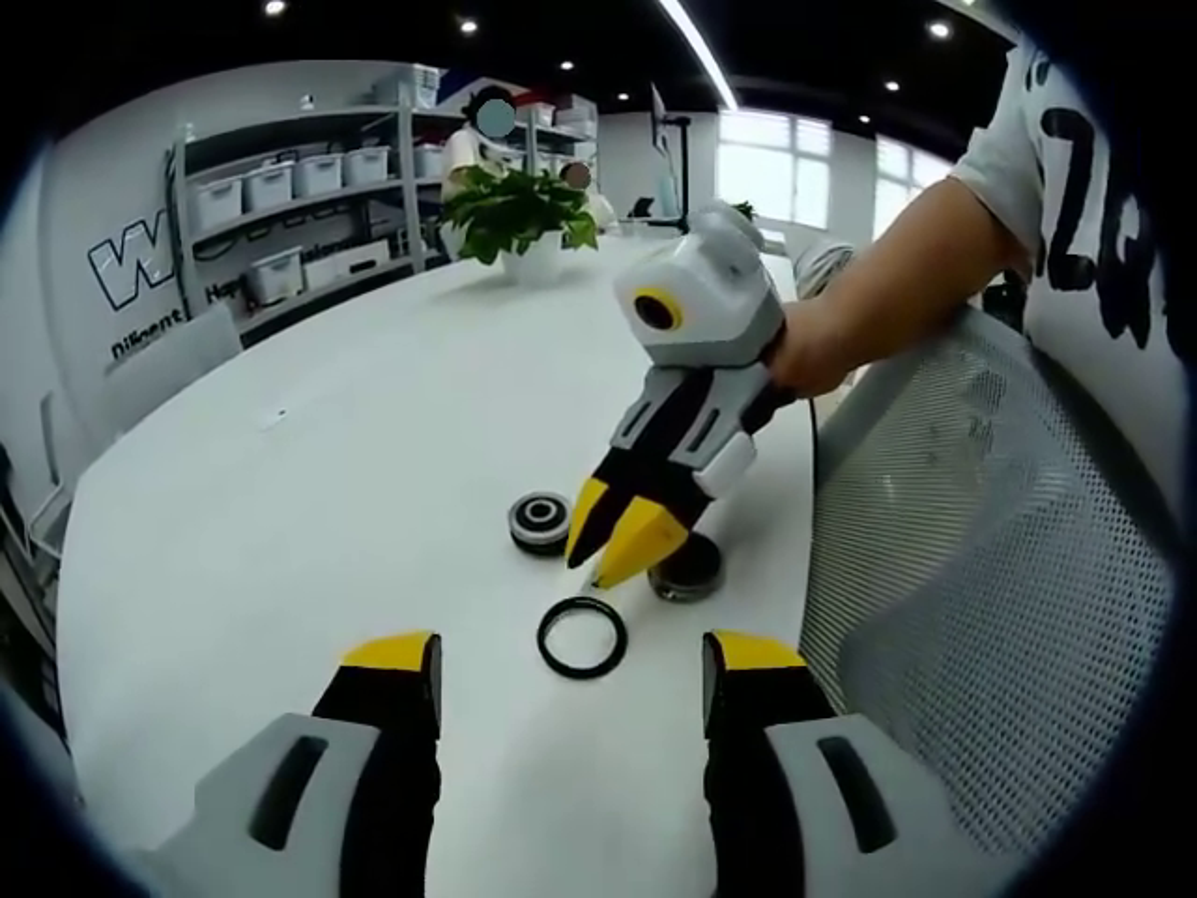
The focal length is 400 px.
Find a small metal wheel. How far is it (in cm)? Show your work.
Location: (537, 519)
Edges: (539, 492), (539, 554)
Size in pixels = 554 - 492 = 62 px
Physical size ≈ 4.0 cm
Depth = focal length * physical size / size in pixels = 400 * 4.0 / 62 = 25.8 cm
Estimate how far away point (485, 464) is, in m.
0.313
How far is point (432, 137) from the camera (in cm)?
212.4
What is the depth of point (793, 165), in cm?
351.2
